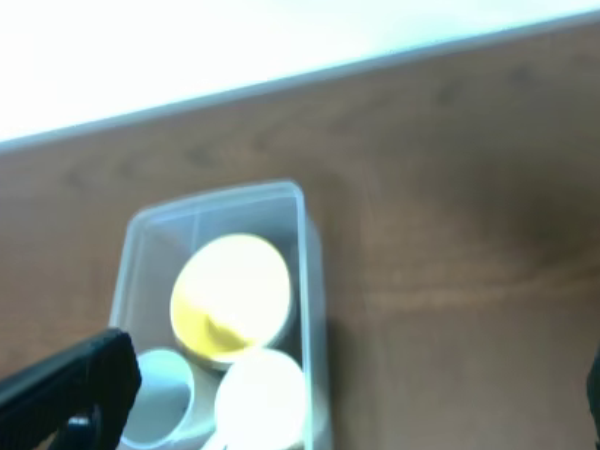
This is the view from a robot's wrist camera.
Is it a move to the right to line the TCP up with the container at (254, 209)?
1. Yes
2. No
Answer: 2. No
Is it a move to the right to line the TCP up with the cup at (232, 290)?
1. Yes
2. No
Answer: 2. No
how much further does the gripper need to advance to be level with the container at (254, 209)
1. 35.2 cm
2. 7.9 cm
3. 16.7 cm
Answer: 1. 35.2 cm
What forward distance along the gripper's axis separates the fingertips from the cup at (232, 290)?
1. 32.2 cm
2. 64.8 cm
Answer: 1. 32.2 cm
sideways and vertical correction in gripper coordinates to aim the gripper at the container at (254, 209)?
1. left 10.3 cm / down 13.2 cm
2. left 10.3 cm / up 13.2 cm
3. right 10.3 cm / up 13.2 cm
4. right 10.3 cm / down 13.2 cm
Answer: 1. left 10.3 cm / down 13.2 cm
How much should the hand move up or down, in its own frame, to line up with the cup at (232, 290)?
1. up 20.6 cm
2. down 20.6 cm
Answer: 2. down 20.6 cm
